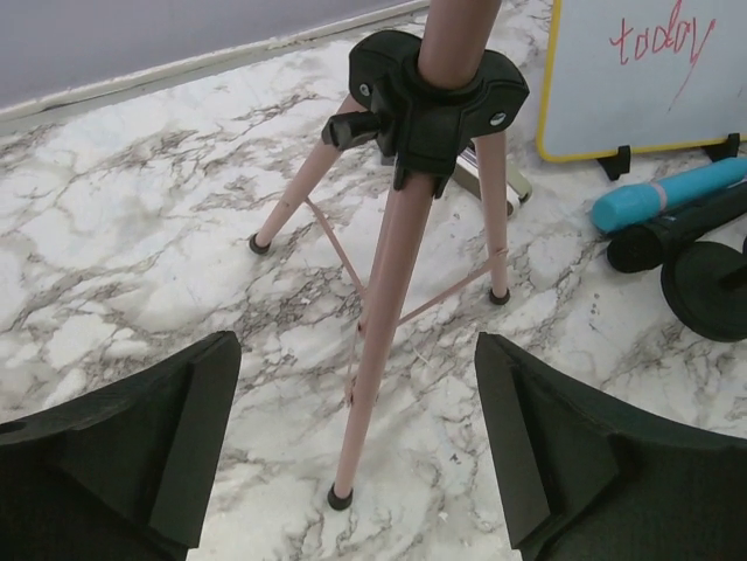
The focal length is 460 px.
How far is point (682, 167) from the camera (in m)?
0.551
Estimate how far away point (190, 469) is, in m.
0.111
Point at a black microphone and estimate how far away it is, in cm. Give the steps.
Position in the image: (642, 246)
Endpoints: (672, 209), (687, 245)
Apparent span = sqrt((687 - 672)**2 + (245 - 209)**2) = 39 px
True span ~ 4.1 cm
Distance from the camera = focal length * true span / apparent span = 460 * 4.1 / 39 = 48.4 cm
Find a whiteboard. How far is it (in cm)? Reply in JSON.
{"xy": [647, 75], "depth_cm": 47.9}
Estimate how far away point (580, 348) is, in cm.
44.7
